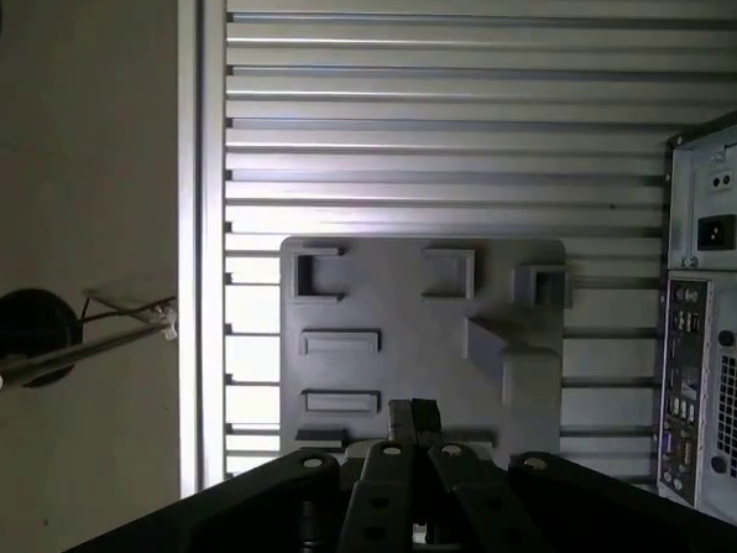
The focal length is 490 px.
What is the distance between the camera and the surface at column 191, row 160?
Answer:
375 millimetres
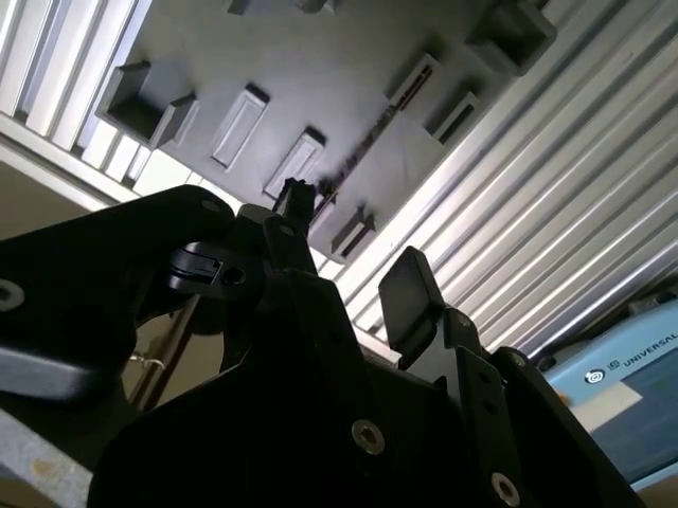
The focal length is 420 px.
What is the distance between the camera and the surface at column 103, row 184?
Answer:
315 millimetres
